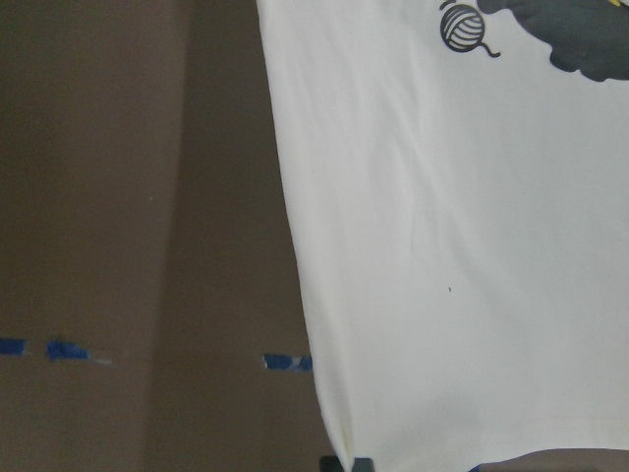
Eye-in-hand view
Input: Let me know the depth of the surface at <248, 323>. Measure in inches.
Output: Somewhere near 11.1 in.
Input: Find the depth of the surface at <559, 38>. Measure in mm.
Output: The camera is 305 mm from the surface at <559, 38>.
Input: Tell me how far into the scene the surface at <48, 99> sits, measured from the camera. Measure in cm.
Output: Somewhere near 26.2 cm.
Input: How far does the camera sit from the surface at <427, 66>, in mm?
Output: Approximately 293 mm.
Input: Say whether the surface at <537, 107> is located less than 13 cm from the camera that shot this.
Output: No.
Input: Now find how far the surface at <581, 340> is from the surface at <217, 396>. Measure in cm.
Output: About 24.2 cm, straight-line.
